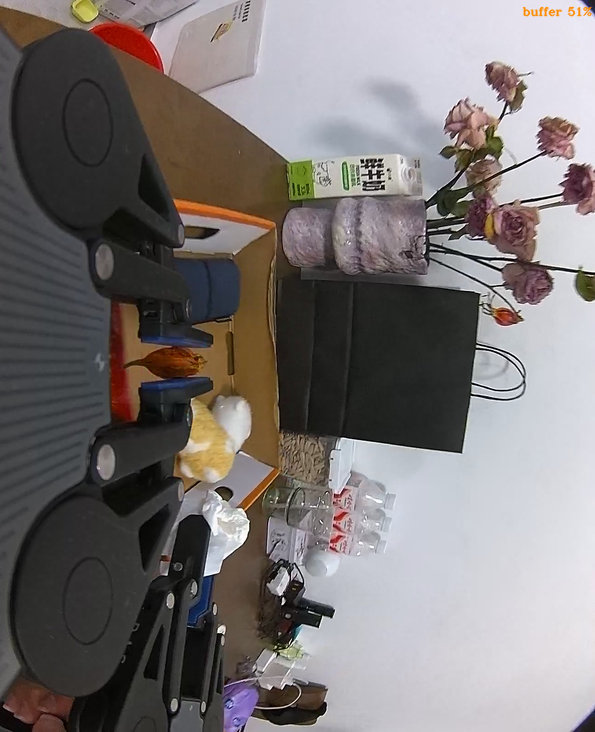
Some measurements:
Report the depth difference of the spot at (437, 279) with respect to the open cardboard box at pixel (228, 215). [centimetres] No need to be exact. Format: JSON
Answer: {"value_cm": 26}
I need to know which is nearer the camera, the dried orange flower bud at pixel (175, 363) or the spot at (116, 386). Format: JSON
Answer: {"value": "dried orange flower bud at pixel (175, 363)"}
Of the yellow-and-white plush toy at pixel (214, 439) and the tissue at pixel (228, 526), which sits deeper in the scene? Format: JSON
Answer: {"value": "yellow-and-white plush toy"}
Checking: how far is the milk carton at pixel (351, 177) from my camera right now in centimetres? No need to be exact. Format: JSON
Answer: {"value_cm": 51}
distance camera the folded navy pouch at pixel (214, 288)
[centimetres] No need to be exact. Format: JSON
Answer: {"value_cm": 36}
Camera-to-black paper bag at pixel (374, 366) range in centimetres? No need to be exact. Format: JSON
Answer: {"value_cm": 52}
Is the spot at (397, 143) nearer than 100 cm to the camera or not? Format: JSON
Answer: {"value": true}
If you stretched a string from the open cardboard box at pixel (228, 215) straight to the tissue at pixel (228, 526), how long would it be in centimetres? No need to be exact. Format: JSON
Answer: {"value_cm": 27}
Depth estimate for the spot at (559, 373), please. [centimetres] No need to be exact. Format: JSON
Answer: {"value_cm": 48}
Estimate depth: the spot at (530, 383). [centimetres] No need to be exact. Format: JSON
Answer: {"value_cm": 51}
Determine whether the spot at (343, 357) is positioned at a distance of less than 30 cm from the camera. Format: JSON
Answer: {"value": false}
